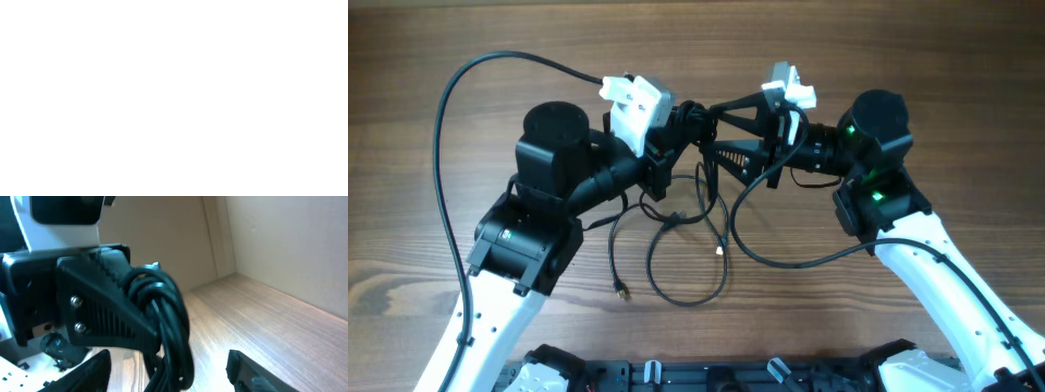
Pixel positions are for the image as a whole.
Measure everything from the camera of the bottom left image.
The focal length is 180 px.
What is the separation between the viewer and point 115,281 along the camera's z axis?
0.12 meters

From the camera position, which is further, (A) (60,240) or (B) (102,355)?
(A) (60,240)

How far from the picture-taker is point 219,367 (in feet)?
1.56

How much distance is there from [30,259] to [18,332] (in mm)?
51

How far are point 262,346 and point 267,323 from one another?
103 millimetres

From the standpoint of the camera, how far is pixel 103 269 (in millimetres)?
121

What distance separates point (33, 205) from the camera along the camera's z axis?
96 millimetres

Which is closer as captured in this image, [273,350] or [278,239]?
[273,350]

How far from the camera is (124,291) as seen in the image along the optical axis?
0.11m

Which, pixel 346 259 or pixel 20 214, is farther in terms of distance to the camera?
pixel 346 259

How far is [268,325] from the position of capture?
1.802ft

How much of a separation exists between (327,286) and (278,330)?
0.19 m

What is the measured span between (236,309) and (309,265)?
26.9cm

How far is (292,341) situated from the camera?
47.3 centimetres

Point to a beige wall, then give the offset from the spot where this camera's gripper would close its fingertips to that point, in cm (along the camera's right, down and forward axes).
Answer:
[272,239], offset (36.2, -23.0, 53.8)

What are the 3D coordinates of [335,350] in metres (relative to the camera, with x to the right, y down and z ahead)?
(0.391, 0.134, 0.418)

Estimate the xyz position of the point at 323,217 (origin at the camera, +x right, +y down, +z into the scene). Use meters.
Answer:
(0.384, -0.193, 0.442)

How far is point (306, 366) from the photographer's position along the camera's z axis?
0.41m
